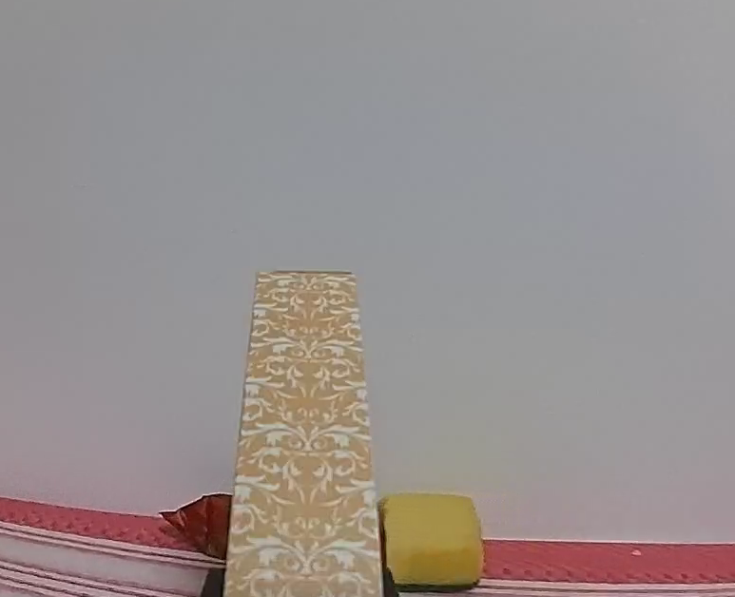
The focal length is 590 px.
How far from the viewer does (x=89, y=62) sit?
13.08 inches

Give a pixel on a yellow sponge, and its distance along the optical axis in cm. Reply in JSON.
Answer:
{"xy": [429, 554], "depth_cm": 28.3}

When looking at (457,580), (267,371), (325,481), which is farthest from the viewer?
(457,580)

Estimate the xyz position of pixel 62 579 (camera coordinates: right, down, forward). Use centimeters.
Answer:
(-17.3, 15.4, 27.3)

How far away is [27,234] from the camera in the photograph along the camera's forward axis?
1.162ft

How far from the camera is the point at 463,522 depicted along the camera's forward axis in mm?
310

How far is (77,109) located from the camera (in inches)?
13.34

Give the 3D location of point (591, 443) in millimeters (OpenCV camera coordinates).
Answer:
(145, 85, 348)

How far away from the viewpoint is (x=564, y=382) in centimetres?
34.5

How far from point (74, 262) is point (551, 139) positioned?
307 mm

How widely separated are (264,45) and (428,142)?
111 millimetres

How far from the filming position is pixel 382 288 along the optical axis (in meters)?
0.344

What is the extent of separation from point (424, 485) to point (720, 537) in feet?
0.781

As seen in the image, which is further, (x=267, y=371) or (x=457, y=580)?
(x=457, y=580)

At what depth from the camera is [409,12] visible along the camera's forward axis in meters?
0.318

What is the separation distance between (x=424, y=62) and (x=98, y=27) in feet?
0.673

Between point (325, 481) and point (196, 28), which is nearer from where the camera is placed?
point (325, 481)

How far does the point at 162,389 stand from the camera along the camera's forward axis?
1.177 ft
